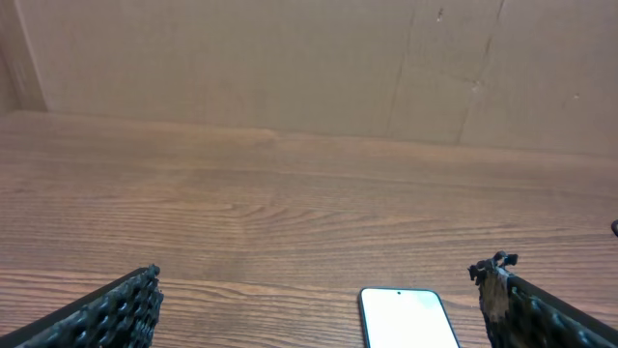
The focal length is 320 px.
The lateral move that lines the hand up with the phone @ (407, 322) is 8 cm to the right.
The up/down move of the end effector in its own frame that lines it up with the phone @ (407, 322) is 16 cm down.
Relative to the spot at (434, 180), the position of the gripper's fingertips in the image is lower.
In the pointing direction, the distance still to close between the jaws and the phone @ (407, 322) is 11 cm.
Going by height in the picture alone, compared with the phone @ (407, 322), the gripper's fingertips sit higher.
